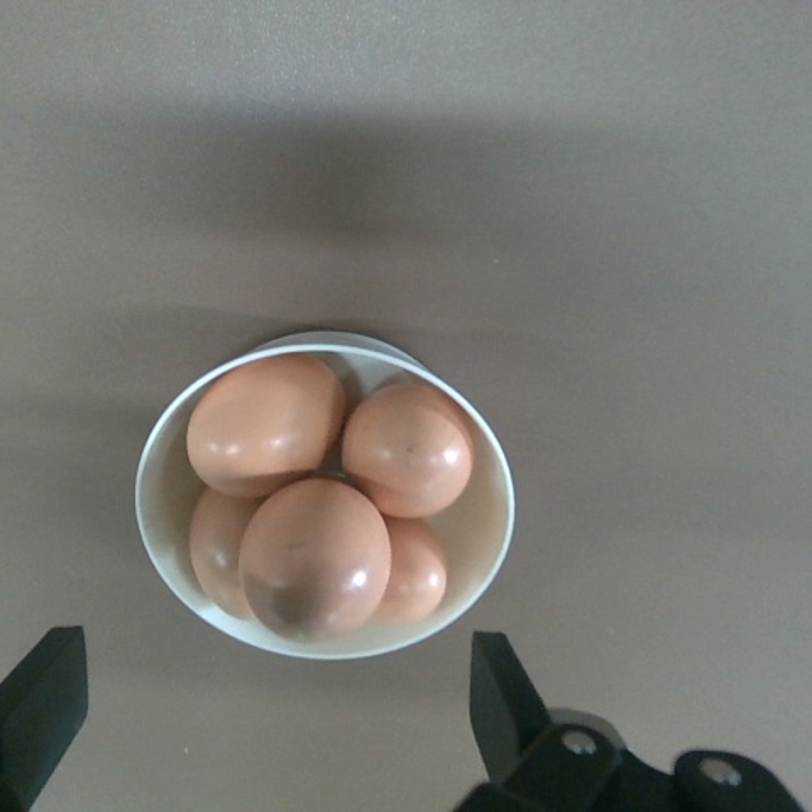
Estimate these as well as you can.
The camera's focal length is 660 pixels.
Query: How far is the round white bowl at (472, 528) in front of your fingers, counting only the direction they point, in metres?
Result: roughly 0.057 metres
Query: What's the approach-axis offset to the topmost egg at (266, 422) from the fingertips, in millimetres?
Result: roughly 35 millimetres
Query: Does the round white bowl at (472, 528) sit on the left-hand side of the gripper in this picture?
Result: no
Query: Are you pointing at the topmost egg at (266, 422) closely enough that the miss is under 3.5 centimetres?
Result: no
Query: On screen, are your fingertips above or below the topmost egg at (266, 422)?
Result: below
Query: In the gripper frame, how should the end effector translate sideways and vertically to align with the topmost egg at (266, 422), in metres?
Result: left: 0.007 metres / up: 0.052 metres
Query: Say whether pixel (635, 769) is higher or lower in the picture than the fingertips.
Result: lower
